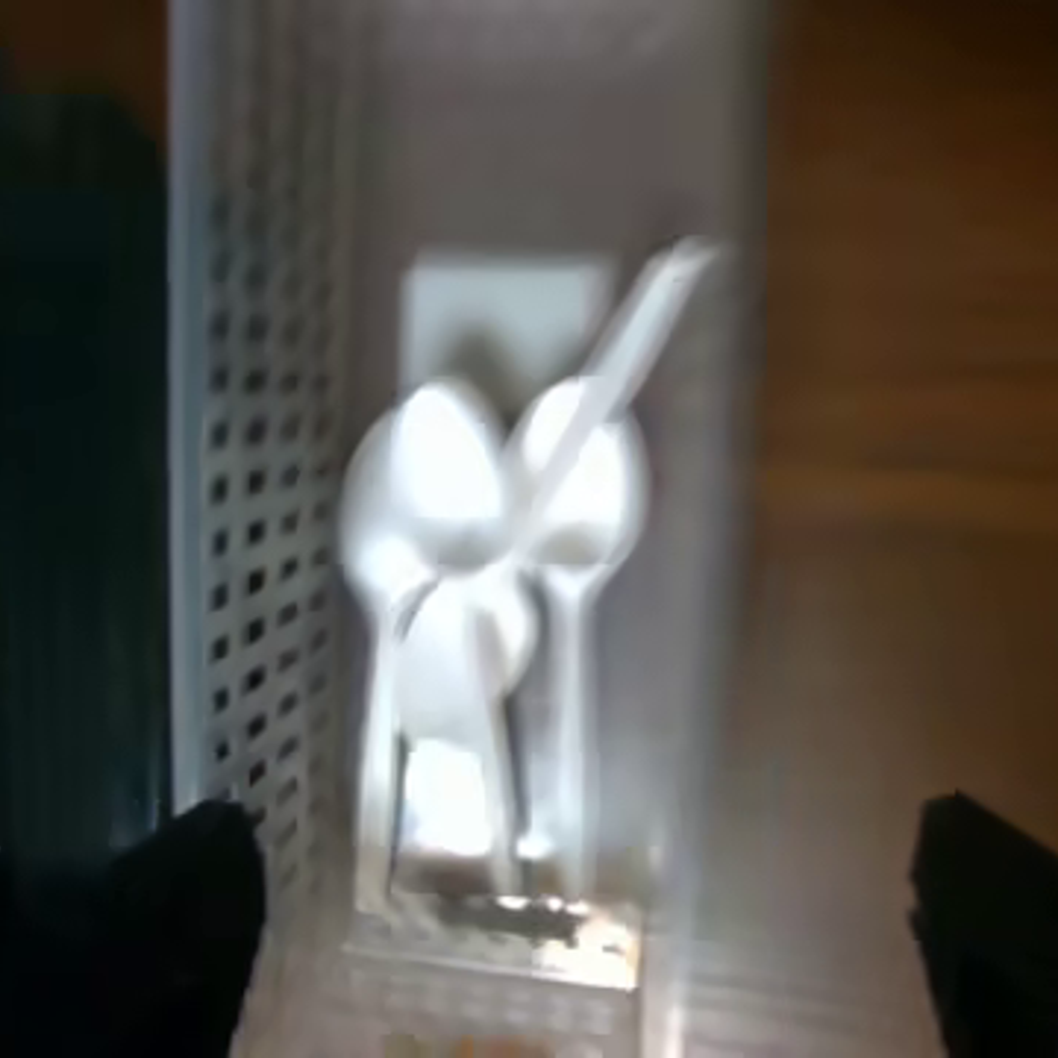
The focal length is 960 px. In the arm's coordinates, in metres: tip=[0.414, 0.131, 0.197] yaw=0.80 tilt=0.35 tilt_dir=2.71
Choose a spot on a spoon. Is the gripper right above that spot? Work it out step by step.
Spoon: pixel (583, 542)
Going straight down, the gripper lands at: (654, 566)
Error right in the image ≈ -0.021 m
Error up in the image ≈ 0.009 m
Image right, in the arm's axes = (cos(yaw), sin(yaw)) = (cos(0.80), sin(0.80)) = (0.697, 0.717)
Image up, in the arm's axes = (-sin(yaw), cos(yaw)) = (-0.717, 0.697)
Move = error right × image right + error up × image up = -0.021 × (0.697, 0.717) + 0.009 × (-0.717, 0.697) = (-0.021, -0.009) m
New position = tip + move = (0.414, 0.131) + (-0.021, -0.009) = (0.393, 0.122) m
Length of the move = √((-0.021)² + (-0.009)²) = 0.023 m
Lined up (within 0.02 m)? 0.023 ≥ 0.02, so no
